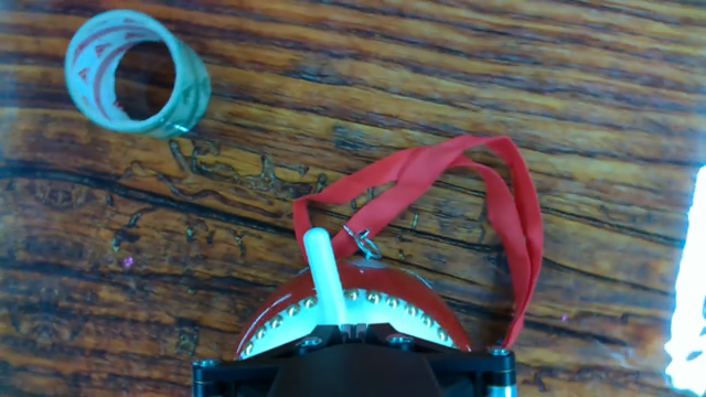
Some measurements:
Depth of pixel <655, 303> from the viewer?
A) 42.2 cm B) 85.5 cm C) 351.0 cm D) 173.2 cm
A)
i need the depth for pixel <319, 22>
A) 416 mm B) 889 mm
A)
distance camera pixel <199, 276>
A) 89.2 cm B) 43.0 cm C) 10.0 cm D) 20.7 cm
B)
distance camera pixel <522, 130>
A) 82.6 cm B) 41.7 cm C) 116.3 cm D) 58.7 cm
B)
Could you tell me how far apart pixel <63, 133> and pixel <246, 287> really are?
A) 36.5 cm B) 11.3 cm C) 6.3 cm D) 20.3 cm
D)
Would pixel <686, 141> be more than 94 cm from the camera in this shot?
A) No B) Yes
A)
